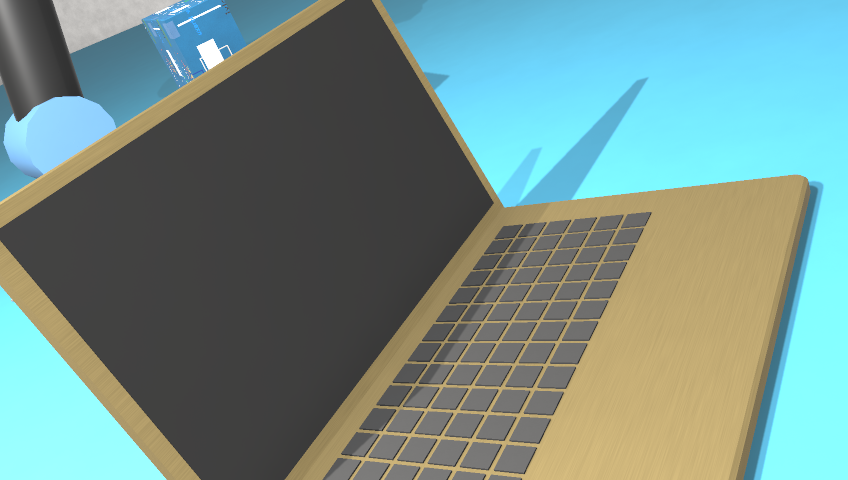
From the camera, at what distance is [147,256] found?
0.39 meters

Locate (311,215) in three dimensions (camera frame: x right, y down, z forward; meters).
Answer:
(-0.066, -0.014, 0.475)

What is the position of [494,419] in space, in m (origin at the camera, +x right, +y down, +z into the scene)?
(0.036, 0.090, 0.408)

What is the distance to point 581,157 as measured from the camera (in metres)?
0.67

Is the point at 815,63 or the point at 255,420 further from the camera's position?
the point at 815,63

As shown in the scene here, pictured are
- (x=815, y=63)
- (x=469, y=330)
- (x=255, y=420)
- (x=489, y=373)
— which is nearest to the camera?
(x=255, y=420)

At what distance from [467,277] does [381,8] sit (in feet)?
0.65

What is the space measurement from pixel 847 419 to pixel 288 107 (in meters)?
0.33

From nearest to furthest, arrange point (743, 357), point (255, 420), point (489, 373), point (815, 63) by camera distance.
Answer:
point (743, 357), point (255, 420), point (489, 373), point (815, 63)

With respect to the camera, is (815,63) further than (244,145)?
Yes

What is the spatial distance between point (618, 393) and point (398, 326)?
6.34 inches

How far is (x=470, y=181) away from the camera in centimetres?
59.7

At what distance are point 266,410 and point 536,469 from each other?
14.4 cm

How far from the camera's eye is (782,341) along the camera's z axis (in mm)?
396

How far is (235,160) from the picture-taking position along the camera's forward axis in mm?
444

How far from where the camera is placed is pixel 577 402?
39.7cm

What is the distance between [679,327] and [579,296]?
0.235ft

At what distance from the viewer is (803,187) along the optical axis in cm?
48.4

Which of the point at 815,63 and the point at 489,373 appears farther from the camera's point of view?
the point at 815,63

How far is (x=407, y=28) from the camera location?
143.6 centimetres

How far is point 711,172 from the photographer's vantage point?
567mm

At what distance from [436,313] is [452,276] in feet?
0.14

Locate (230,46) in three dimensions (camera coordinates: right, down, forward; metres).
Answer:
(-0.184, -0.184, 0.772)
